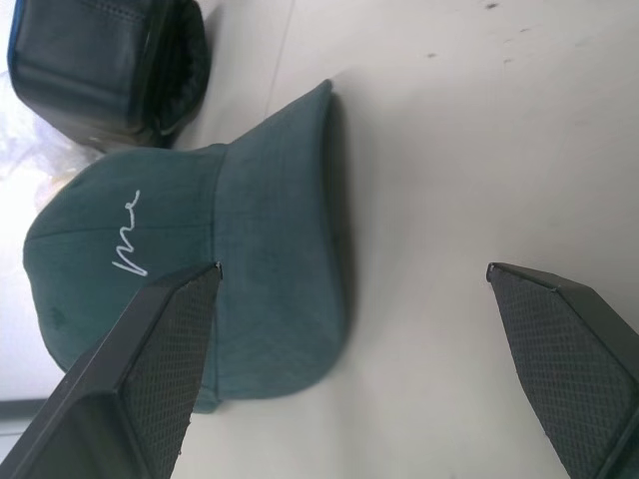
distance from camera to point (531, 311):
0.08m.
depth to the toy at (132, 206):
Toy not visible.
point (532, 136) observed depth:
0.10m.
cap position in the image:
(201, 221)
